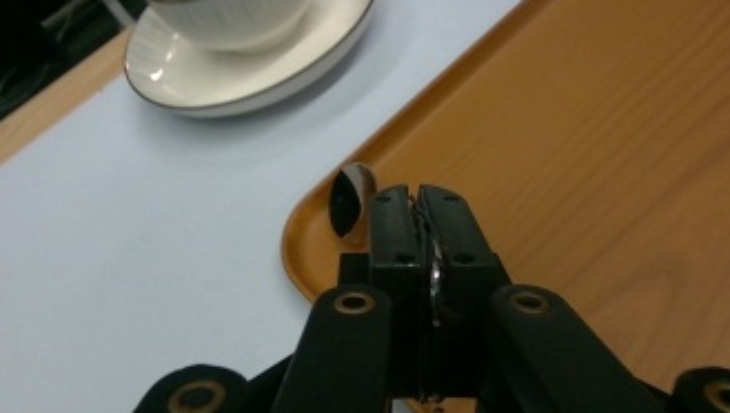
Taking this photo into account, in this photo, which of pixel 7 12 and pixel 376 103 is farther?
pixel 7 12

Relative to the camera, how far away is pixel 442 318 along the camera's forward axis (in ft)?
0.266

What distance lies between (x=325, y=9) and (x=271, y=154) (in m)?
0.117

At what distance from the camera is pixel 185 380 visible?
0.200ft

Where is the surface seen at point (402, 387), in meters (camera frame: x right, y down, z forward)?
(0.007, 0.032, 0.085)

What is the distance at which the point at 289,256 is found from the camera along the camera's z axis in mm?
228

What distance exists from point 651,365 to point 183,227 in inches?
9.27

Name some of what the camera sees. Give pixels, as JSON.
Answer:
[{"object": "spoon", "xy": [349, 200]}]

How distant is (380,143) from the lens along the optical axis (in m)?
0.253

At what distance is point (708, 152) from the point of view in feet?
0.683

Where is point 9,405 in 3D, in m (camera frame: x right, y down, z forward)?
(-0.180, 0.101, 0.243)

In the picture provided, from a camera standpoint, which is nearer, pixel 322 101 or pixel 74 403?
pixel 74 403

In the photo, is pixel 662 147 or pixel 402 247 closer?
pixel 402 247

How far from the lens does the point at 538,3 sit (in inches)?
11.04

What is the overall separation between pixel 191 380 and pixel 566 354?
0.049 metres

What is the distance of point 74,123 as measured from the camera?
35.9 cm

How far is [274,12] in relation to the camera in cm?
28.1

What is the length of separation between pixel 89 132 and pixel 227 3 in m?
0.160
